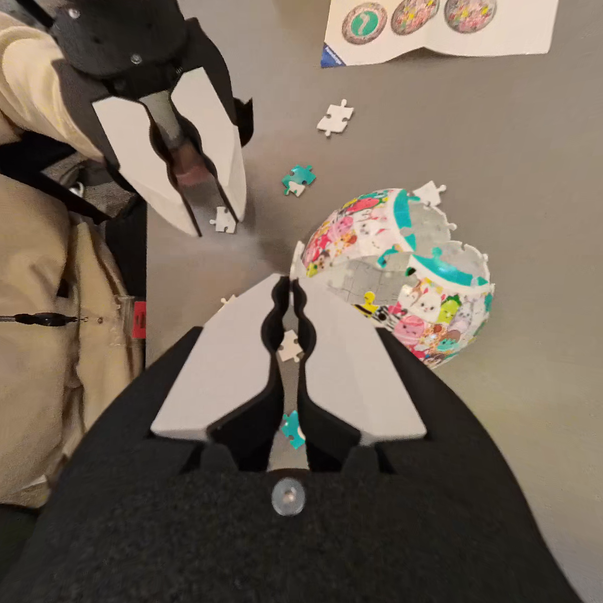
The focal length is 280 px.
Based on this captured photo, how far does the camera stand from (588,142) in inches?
9.60

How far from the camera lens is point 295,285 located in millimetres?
120

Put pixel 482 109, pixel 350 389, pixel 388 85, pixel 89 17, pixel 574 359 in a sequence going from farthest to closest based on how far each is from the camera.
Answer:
pixel 388 85 > pixel 482 109 > pixel 574 359 > pixel 89 17 > pixel 350 389

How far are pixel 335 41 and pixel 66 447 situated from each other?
603 mm

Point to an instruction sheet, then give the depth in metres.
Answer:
(442, 16), 0.273 metres

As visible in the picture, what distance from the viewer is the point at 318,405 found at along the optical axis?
6.9 cm

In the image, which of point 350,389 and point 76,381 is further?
point 76,381

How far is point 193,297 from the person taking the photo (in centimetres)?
32.4

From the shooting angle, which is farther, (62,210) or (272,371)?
(62,210)

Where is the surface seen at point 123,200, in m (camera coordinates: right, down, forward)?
(-0.786, -0.446, 1.204)

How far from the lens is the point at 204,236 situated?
12.84 inches

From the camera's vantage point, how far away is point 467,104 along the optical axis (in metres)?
0.269

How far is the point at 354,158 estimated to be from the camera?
29.1 cm

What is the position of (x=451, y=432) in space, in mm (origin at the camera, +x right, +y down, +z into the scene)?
(34, 30, 65)

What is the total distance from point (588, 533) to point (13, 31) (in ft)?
2.172

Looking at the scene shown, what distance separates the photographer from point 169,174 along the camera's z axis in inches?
6.28

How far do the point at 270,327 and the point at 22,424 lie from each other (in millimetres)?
388
